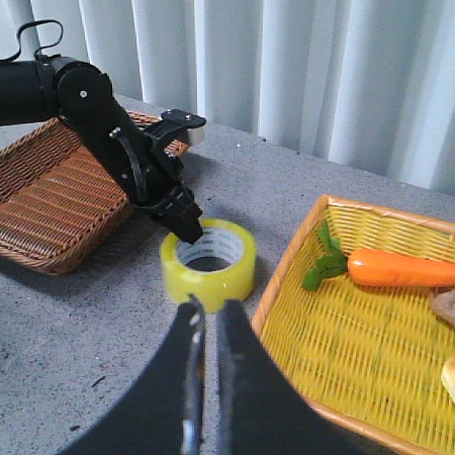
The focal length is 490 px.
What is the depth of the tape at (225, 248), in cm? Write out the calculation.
Physical size ≈ 10.3 cm
Edge pixels: (162, 265), (254, 265)
Apparent size = 254 - 162 = 92 px
Depth = focal length * physical size / apparent size = 490 * 10.3 / 92 = 54.9 cm
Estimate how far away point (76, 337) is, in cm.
53.8
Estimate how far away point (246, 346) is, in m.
0.089
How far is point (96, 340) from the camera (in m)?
0.533
